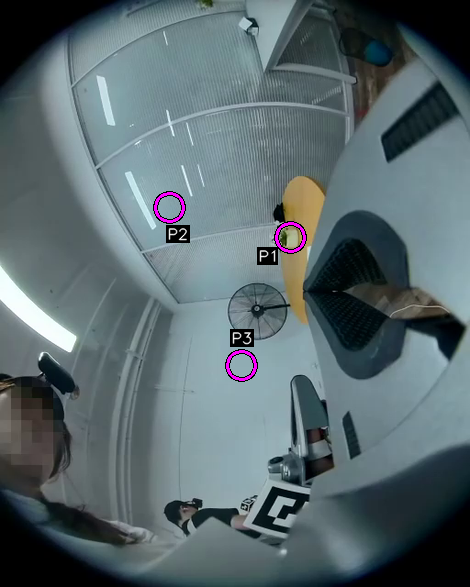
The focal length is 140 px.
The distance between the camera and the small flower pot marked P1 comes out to 0.80m.
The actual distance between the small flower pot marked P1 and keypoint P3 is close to 1.61m.
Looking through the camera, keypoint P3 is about 1.69m away.
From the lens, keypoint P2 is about 1.13m away.
